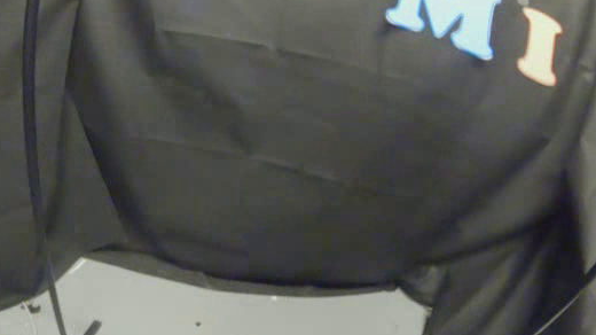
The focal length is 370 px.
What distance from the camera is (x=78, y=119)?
0.978 m

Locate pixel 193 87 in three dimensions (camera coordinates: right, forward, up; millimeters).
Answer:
(-291, 1019, 272)

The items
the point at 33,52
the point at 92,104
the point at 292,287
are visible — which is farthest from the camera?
the point at 292,287

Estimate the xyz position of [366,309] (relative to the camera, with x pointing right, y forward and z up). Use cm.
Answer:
(28.9, 129.8, -59.3)

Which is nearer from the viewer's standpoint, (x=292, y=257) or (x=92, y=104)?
(x=92, y=104)

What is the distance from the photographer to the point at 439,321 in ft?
4.160

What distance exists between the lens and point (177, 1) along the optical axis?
0.938 m

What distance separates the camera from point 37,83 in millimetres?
791

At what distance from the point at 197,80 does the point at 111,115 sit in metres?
0.294

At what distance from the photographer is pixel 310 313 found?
1.179 meters

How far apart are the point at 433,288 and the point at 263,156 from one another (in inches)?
38.30

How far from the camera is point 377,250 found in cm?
128.7

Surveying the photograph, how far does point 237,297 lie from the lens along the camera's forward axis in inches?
44.77

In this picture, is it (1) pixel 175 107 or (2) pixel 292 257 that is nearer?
(1) pixel 175 107

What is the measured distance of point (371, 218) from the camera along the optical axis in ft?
4.004

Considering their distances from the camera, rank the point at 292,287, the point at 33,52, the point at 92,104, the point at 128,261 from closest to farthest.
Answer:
the point at 33,52, the point at 92,104, the point at 128,261, the point at 292,287

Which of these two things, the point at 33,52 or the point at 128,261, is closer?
the point at 33,52

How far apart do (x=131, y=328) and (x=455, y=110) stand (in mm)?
1241

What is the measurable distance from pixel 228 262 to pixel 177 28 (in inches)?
35.01

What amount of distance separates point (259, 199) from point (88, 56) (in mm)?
733

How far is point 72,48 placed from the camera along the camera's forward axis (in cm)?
90.5

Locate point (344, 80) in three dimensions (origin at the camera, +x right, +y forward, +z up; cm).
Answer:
(14.6, 105.1, 28.9)

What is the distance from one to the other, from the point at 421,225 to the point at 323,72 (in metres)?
0.674
